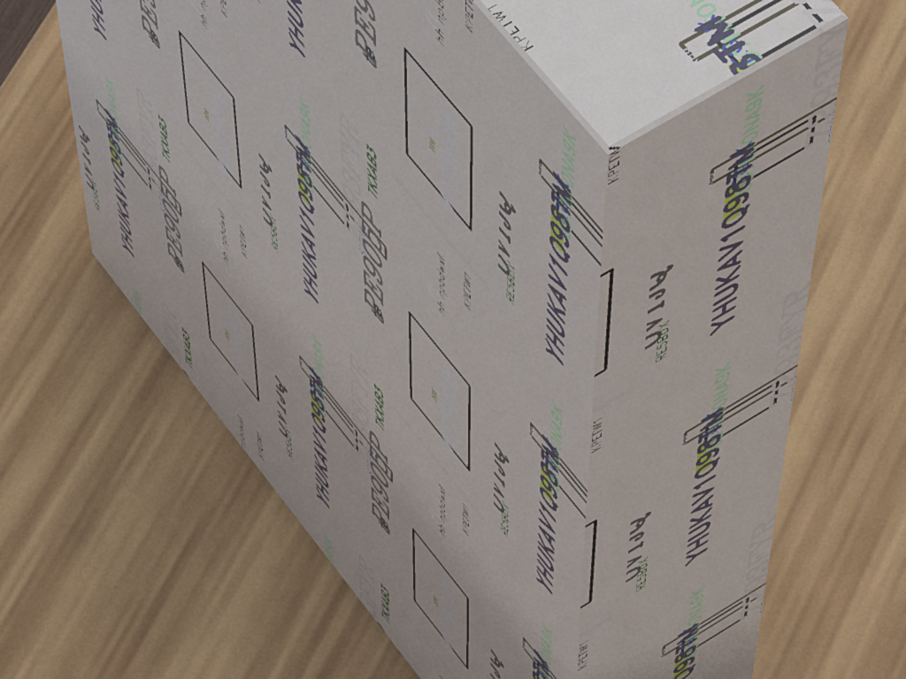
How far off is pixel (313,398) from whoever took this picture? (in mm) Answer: 825
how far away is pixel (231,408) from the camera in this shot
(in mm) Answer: 890
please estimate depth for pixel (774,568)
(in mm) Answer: 881
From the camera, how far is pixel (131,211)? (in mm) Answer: 879
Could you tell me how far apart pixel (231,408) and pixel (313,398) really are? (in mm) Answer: 68
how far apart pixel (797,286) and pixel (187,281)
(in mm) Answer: 220
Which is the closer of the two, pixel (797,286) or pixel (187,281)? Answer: pixel (797,286)
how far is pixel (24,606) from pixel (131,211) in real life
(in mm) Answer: 97
